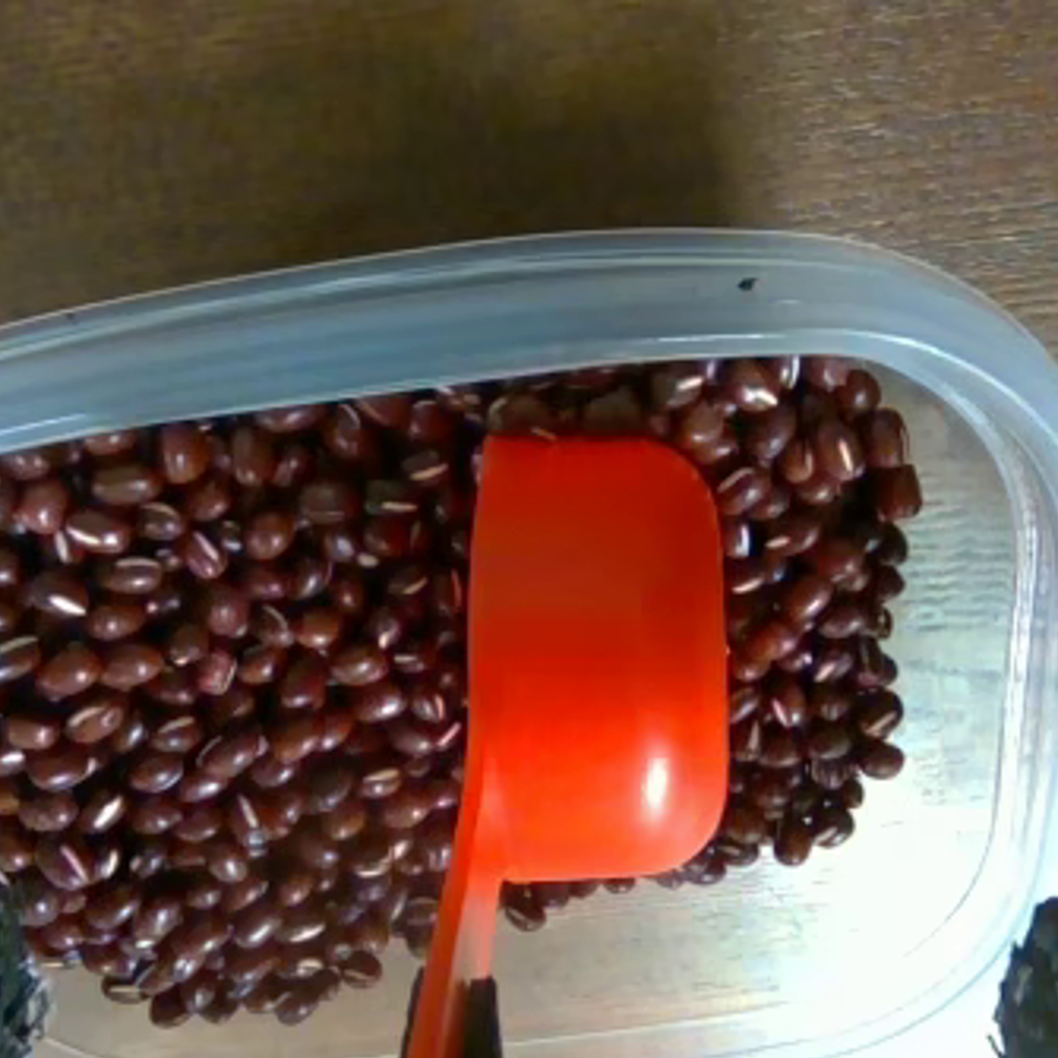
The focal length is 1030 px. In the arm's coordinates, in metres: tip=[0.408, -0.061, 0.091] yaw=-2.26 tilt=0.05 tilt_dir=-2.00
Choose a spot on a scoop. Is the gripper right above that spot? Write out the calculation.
Scoop: at (598, 667)
Going straight down, the gripper lands at: (521, 807)
Error right in the image: about 0.009 m
Error up in the image: about 0.014 m
Image right, in the arm's axes = (cos(yaw), sin(yaw)) = (cos(-2.26), sin(-2.26)) = (-0.636, -0.772)
Image up, in the arm's axes = (-sin(yaw), cos(yaw)) = (0.772, -0.636)
Move = error right * image right + error up * image up = 0.009 * (-0.636, -0.772) + 0.014 * (0.772, -0.636) = (0.005, -0.016) m
Goal = tip + move = (0.408, -0.061) + (0.005, -0.016) = (0.413, -0.077) m
Length of the move = sqrt(0.005^2 + (-0.016)^2) = 0.017 m
Lined up (within 0.02 m)? 0.017 < 0.02, so yes
